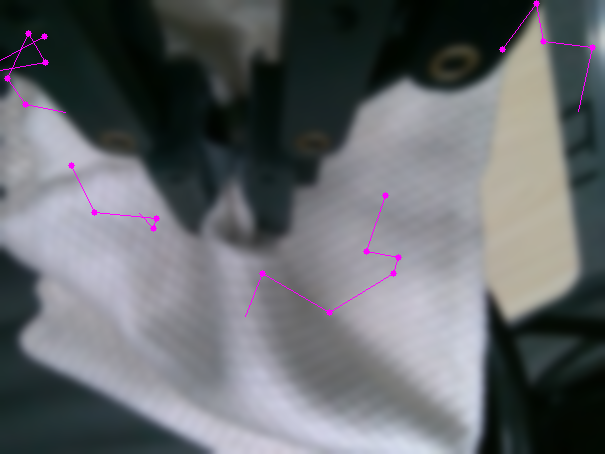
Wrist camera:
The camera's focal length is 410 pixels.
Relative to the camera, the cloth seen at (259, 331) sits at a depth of 9.9 cm.
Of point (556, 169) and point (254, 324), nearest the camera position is point (254, 324).
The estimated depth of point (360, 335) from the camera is 12.5 cm.
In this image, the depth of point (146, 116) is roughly 6.9 cm.
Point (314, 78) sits 5.9 cm from the camera.
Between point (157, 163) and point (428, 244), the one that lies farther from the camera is point (428, 244).
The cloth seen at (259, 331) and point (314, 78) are 6.3 cm apart.
